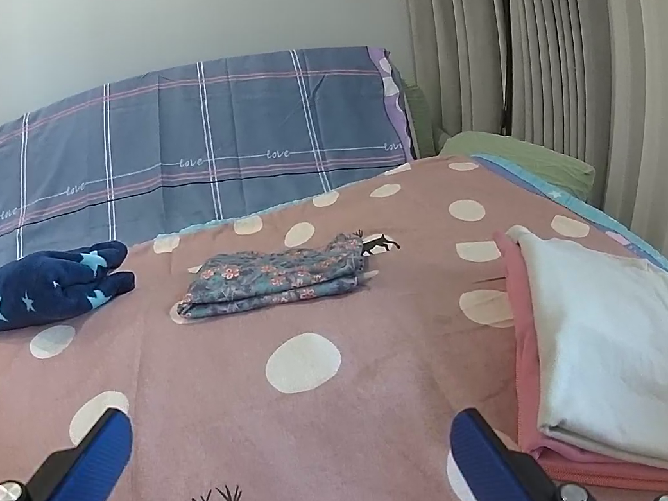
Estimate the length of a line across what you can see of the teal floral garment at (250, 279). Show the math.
Physical size ≈ 20.7 cm
Endpoints: (189, 290), (364, 260)
Size in the image = √((364 − 189)² + (290 − 260)²) = 178 px
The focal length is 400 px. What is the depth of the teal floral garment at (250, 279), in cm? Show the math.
Depth = focal length × physical size / size in the image = 400 × 20.7 / 178 = 46.5 cm
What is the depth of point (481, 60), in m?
1.01
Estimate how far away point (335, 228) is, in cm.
75.0
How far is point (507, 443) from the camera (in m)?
0.23
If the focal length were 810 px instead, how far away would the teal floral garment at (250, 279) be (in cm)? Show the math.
Depth = focal length × physical size / size in the image = 810 × 20.7 / 178 = 94.2 cm
